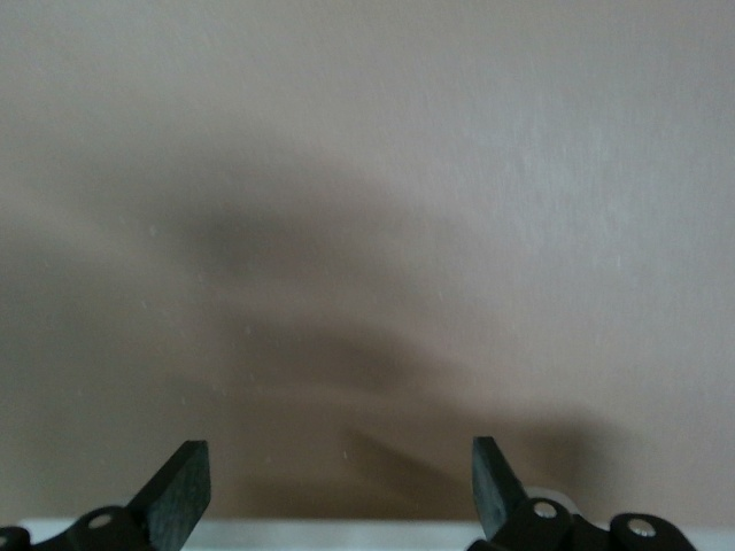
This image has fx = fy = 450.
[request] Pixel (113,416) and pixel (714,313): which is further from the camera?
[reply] The farther one is pixel (113,416).
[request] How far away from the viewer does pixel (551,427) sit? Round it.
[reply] The depth is 21 centimetres.
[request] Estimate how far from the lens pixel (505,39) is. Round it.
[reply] Maybe 18 centimetres.
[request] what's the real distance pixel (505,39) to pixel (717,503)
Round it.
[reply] Straight line: 23 centimetres.
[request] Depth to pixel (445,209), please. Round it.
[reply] About 19 centimetres from the camera.
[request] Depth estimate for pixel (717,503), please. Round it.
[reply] Pixel (717,503) sits about 21 centimetres away.
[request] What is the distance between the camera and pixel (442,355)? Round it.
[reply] About 21 centimetres from the camera.
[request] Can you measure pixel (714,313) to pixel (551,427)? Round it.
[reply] approx 9 centimetres
